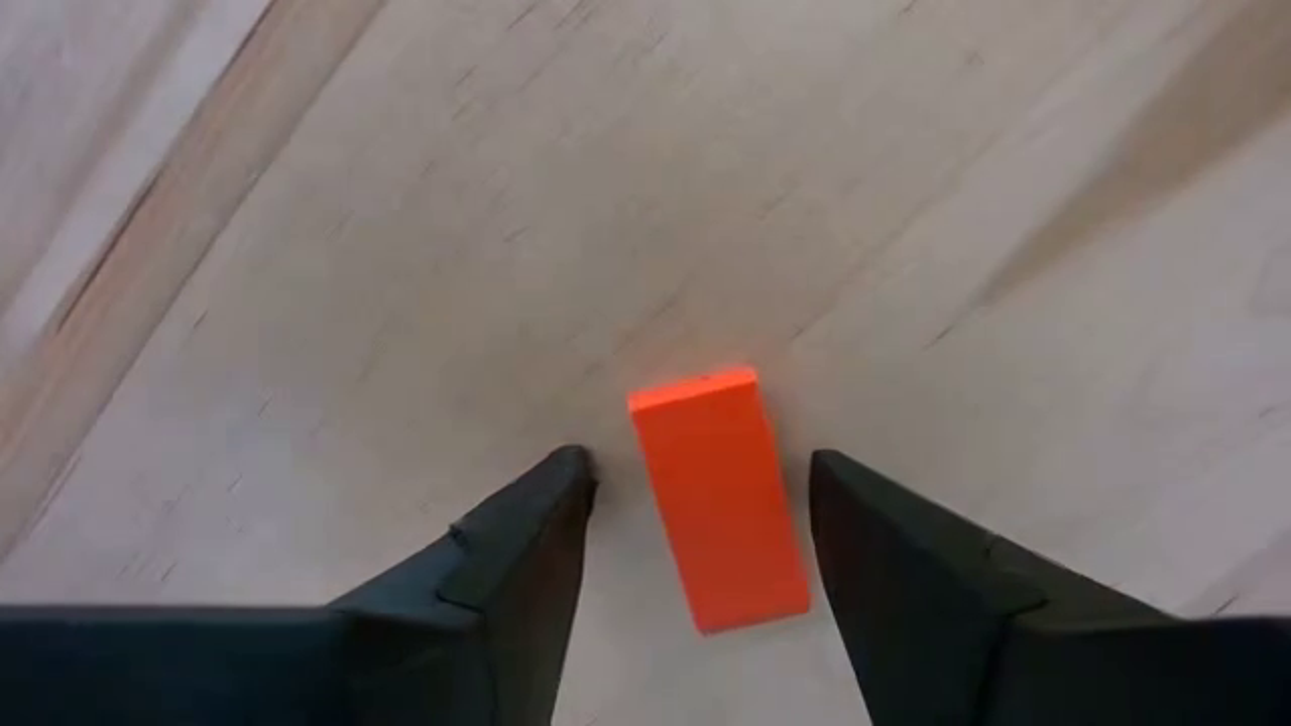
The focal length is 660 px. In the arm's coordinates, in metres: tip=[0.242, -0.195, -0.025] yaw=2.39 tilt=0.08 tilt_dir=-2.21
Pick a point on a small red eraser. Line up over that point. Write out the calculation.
Small red eraser: at (721, 495)
Where the gripper would land: (710, 482)
Error right in the picture ~ 0.000 m
Error up in the picture ~ 0.004 m
Picture right, in the arm's axes = (cos(yaw), sin(yaw)) = (cos(2.39), sin(2.39)) = (-0.731, 0.683)
Picture up, in the arm's axes = (-sin(yaw), cos(yaw)) = (-0.683, -0.731)
Move = error right * picture right + error up * picture up = 0.000 * (-0.731, 0.683) + 0.004 * (-0.683, -0.731) = (-0.003, -0.003) m
New position = tip + move = (0.242, -0.195) + (-0.003, -0.003) = (0.239, -0.198) m
Distance to move = sqrt((-0.003)**2 + (-0.003)**2) = 0.004 m
Lined up to begin with (within 0.02 m)? 0.004 < 0.02, so yes
